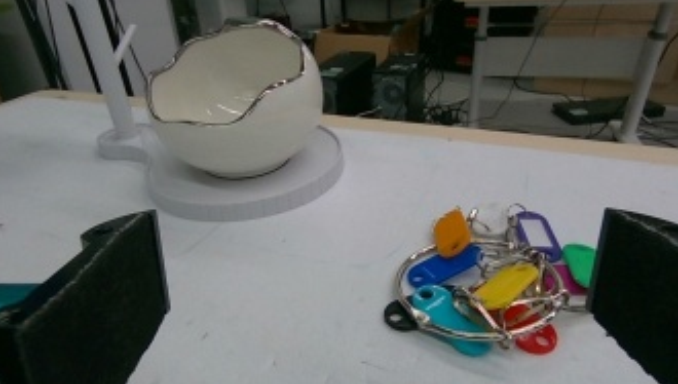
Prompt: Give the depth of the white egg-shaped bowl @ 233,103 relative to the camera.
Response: about 15.5 inches

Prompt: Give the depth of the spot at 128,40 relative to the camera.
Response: about 16.8 inches

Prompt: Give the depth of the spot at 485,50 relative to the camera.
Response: about 66.6 inches

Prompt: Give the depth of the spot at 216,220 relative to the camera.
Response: about 12.7 inches

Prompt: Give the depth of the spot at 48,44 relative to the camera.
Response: about 49.9 inches

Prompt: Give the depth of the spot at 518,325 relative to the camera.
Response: about 8.2 inches

